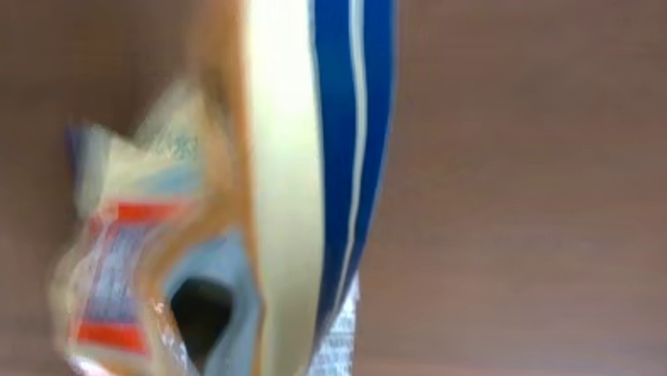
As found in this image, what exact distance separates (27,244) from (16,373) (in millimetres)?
61

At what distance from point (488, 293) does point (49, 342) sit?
208 millimetres

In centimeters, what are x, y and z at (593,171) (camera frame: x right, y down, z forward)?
(12.3, -0.7, 27.7)

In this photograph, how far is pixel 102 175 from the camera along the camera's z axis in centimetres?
25.4

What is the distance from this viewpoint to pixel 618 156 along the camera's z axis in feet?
0.915

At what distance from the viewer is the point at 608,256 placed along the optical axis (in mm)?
271

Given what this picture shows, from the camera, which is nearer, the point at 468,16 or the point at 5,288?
the point at 5,288

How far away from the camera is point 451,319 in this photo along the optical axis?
0.261m

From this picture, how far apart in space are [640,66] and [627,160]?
47 mm

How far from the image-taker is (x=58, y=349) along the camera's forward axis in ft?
0.795

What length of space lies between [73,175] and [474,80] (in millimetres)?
200

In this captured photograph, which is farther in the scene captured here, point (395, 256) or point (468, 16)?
point (468, 16)

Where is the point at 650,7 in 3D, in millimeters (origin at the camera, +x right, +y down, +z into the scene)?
(155, -88, 292)

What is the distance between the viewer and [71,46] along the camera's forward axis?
264mm

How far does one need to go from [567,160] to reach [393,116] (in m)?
0.086

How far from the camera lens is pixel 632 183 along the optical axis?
0.911 ft

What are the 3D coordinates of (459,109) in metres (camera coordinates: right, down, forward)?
(0.060, -0.038, 0.276)

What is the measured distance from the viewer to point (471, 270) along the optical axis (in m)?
0.265

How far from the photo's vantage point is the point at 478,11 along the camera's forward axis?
11.18 inches

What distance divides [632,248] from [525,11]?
125 mm
